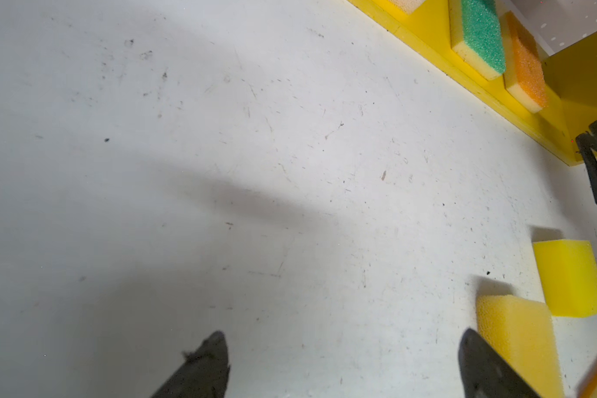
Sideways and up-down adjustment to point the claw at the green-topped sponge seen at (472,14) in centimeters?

14.3 cm to the right and 9.1 cm up

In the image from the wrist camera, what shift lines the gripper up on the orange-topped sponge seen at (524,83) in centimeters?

22.4 cm to the right and 2.3 cm up

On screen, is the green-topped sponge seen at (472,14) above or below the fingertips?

above

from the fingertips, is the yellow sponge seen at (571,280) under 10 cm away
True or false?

false

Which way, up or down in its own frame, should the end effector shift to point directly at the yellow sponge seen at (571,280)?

down

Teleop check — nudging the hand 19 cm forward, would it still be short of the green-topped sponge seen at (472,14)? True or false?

true

